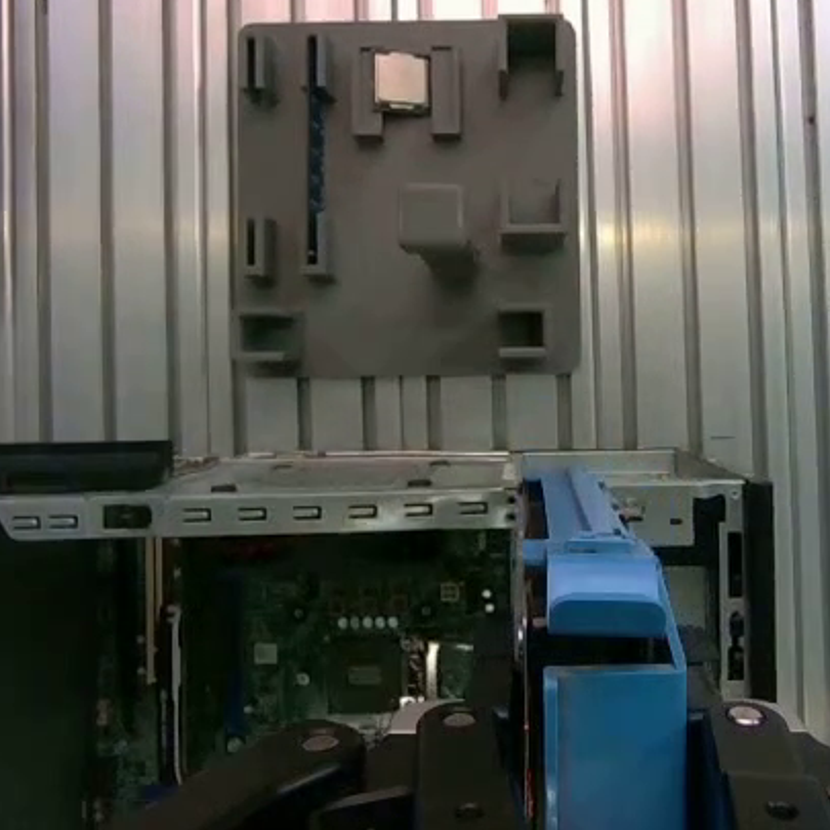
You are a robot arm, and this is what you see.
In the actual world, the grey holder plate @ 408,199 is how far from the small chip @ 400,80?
0.165 m
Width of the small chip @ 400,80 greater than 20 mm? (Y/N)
Y
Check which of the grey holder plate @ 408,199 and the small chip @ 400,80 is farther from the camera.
The small chip
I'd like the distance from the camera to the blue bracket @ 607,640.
0.124 m
